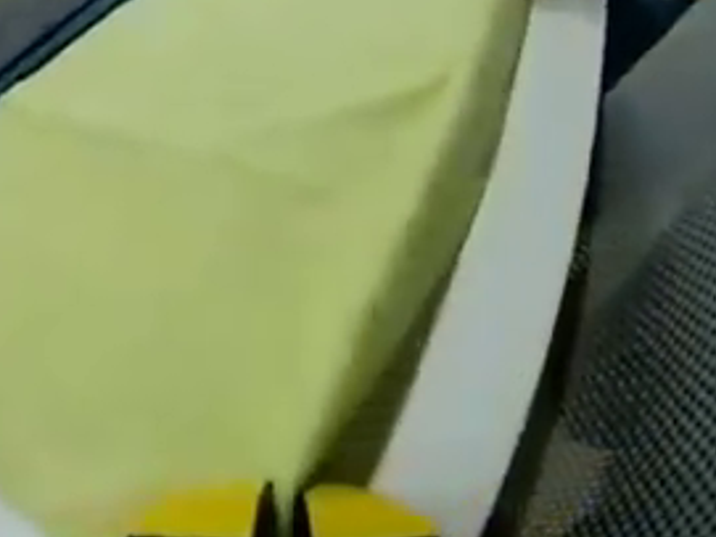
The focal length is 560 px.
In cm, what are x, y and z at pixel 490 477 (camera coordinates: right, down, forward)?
(3.5, 5.3, 13.3)

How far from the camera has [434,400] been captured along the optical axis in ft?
0.476

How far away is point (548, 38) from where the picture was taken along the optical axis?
0.257 meters

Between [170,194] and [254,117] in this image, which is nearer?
[170,194]

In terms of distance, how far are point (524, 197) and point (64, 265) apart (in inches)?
6.20

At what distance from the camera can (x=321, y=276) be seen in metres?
0.165

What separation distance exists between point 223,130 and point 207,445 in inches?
4.72

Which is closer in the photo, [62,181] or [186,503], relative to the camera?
[186,503]

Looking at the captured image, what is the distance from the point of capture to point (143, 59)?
9.06 inches

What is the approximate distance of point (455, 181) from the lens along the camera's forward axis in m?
0.186

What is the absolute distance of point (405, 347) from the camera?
15.4 cm

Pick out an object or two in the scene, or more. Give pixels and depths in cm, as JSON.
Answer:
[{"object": "yellow garment", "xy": [199, 157], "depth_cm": 19.3}]

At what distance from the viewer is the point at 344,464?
0.439 ft

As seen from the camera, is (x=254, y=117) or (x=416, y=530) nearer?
(x=416, y=530)

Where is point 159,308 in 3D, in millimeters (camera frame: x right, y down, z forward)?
(-58, 12, 155)

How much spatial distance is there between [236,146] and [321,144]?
31 mm

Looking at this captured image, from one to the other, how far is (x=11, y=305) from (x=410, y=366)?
124mm

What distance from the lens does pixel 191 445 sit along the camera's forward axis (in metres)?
0.132
